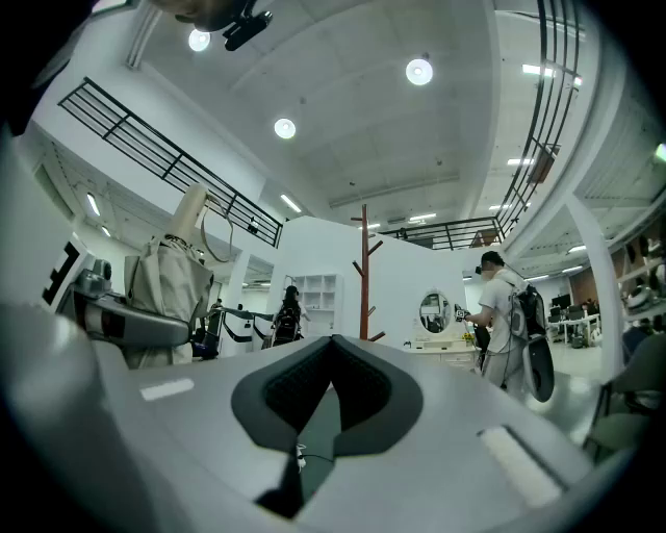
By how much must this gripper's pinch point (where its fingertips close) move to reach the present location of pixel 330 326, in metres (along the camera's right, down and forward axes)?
(-0.043, 0.977, 2.326)

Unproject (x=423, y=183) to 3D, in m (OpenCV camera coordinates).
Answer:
(3.193, -2.817, 4.834)

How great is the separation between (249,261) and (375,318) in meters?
3.128

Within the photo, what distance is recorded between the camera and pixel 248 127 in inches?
121.62

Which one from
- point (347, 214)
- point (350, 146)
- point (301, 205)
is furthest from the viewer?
point (347, 214)

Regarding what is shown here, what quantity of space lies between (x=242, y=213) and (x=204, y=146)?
1.954 metres

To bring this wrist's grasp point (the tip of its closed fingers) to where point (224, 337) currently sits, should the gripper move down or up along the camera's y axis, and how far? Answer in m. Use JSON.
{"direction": "down", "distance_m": 1.049}

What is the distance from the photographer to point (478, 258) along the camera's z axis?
2.914 m

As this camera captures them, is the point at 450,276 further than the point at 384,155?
No

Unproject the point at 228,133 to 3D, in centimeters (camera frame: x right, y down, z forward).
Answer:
(-260.6, -319.9, 280.8)

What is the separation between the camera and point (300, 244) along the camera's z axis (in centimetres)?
349.3

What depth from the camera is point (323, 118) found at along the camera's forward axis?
3366mm

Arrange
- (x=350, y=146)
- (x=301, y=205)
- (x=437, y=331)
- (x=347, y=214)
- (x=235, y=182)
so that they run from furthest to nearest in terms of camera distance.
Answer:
(x=347, y=214) → (x=301, y=205) → (x=350, y=146) → (x=235, y=182) → (x=437, y=331)

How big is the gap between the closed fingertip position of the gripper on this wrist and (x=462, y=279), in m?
2.616

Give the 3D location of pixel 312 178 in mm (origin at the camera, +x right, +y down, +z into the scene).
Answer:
(-769, -3111, 5389)

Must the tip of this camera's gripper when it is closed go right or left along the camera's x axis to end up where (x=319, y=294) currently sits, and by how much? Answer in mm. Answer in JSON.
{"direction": "left", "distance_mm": 232}

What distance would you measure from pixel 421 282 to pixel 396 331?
2.635 feet

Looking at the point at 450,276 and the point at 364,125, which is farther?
the point at 364,125

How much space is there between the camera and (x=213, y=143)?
106.45 inches

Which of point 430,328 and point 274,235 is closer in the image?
point 430,328

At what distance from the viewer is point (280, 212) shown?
628.0 cm

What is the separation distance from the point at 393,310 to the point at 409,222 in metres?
5.292

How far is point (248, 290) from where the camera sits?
7.178 metres

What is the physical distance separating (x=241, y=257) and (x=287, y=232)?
130.5 centimetres

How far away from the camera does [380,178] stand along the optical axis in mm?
5074

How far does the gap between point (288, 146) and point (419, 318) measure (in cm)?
555.8

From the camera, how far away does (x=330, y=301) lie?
8.557 ft
